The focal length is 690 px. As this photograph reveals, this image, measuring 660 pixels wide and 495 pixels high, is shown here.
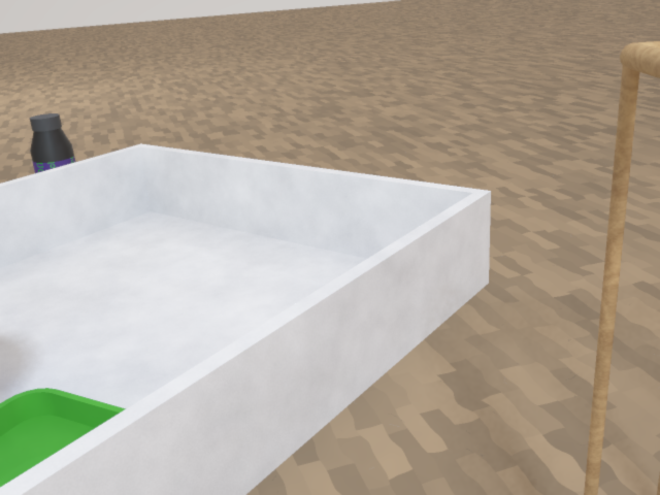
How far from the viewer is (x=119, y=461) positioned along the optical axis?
10.58 inches

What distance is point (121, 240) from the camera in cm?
67.6

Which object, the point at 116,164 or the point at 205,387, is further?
the point at 116,164

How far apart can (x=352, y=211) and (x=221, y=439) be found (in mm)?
304

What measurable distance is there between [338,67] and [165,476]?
1616mm

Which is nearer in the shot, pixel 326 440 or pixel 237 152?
pixel 326 440

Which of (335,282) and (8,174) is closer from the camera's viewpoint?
(335,282)

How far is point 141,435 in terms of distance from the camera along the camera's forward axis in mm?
276

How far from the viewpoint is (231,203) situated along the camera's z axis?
674mm

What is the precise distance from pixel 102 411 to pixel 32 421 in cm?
5.1

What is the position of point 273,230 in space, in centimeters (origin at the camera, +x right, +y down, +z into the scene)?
(-5.3, -1.6, 65.1)

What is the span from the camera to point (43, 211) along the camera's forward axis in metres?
0.654

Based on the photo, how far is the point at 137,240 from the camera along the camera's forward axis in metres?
0.673

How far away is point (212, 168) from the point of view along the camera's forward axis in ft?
2.208

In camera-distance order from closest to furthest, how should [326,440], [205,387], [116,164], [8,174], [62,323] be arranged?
[205,387], [326,440], [62,323], [116,164], [8,174]

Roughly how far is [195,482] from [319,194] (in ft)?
1.102

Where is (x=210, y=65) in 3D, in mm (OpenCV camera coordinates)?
(-348, -532, 2028)

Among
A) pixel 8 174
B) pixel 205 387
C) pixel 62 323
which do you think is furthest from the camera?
pixel 8 174

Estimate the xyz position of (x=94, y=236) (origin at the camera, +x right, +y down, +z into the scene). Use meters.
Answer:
(-0.235, -0.011, 0.692)

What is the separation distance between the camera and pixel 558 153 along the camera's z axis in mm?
885

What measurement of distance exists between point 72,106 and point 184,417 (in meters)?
1.337

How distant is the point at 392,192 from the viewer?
21.88 inches

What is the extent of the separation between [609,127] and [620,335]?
62.6cm
